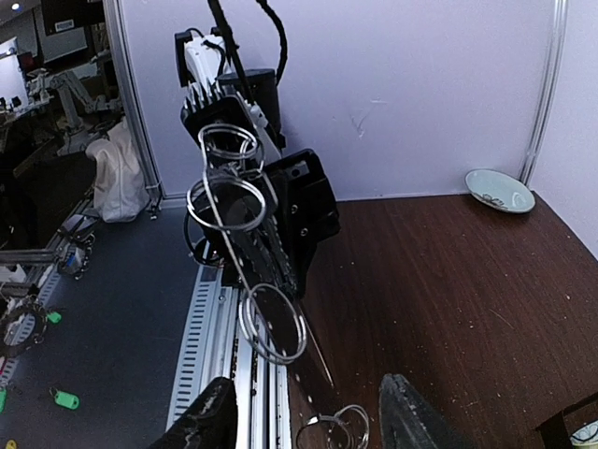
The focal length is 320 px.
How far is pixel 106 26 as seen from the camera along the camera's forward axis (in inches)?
19.04

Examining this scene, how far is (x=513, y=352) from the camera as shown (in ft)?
1.246

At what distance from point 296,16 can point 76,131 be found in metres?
1.025

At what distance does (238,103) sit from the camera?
0.168 metres

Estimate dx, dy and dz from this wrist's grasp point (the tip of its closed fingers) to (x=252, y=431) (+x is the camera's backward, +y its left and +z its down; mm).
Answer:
(-237, 64, 204)

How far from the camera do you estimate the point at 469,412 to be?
322mm

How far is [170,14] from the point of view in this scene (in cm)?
50.3

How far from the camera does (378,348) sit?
0.418 meters

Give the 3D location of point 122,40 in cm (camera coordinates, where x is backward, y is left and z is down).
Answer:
(-50.9, 37.3, -37.4)

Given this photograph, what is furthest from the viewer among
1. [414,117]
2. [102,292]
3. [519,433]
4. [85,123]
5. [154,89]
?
[85,123]

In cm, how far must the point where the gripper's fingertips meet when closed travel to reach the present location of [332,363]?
34.5

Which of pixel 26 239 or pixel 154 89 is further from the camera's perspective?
pixel 26 239

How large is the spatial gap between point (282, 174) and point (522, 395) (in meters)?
0.436

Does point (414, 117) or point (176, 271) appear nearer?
point (176, 271)

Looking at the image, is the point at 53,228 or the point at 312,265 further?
the point at 53,228

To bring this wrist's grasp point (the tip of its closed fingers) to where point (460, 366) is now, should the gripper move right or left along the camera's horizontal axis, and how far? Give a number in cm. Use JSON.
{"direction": "right", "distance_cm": 22.0}

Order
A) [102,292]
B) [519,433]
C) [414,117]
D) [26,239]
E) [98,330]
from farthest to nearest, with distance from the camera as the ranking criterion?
[26,239] → [414,117] → [102,292] → [98,330] → [519,433]

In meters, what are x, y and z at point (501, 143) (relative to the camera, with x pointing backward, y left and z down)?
(-0.725, -0.535, -0.211)

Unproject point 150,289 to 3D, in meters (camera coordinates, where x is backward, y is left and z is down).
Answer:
(-0.517, 0.273, 0.121)

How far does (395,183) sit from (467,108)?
27.0cm

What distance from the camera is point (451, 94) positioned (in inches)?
25.47

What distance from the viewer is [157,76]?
1.896 ft

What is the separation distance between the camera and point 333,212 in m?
0.244

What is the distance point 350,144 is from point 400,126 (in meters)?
0.126

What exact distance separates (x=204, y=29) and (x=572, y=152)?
0.884 metres

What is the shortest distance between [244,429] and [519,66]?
0.920 m

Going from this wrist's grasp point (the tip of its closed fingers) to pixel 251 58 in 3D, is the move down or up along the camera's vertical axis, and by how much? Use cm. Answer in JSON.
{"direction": "up", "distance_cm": 38.7}
